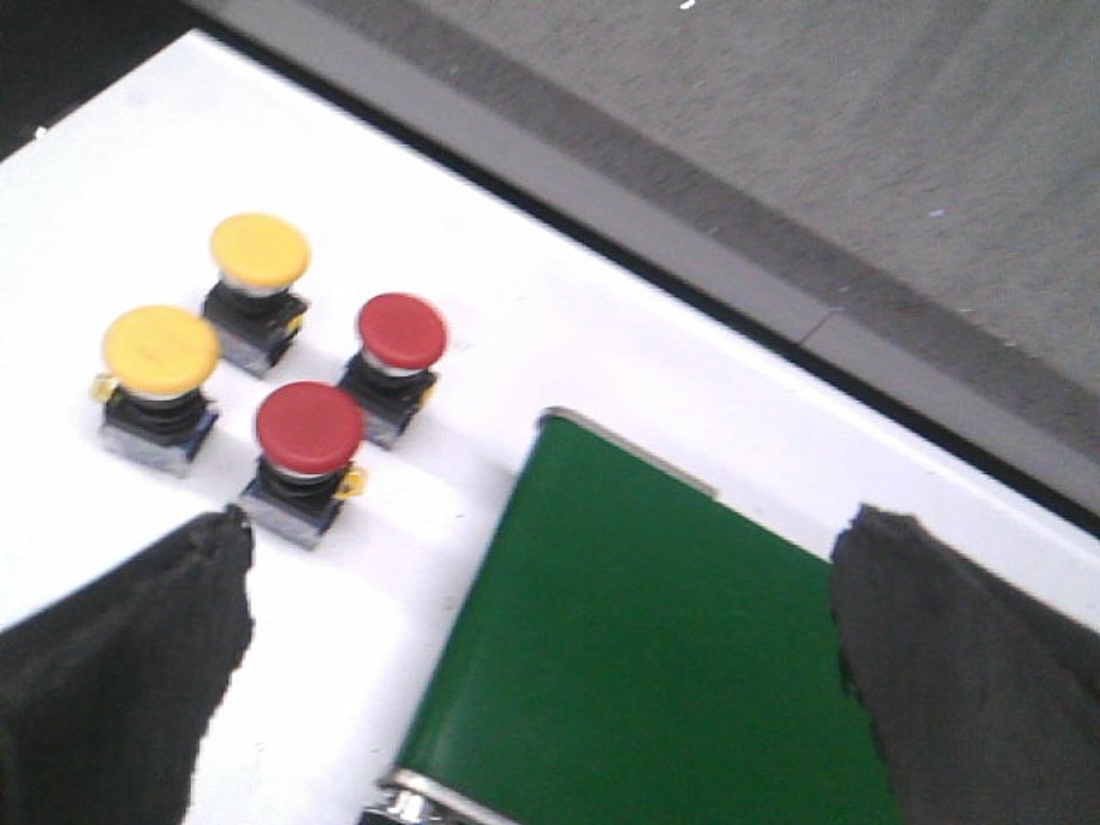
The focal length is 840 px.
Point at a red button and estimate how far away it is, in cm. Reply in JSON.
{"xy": [306, 421], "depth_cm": 30.3}
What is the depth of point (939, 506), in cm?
50.7
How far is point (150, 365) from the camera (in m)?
0.29
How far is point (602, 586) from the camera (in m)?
0.32
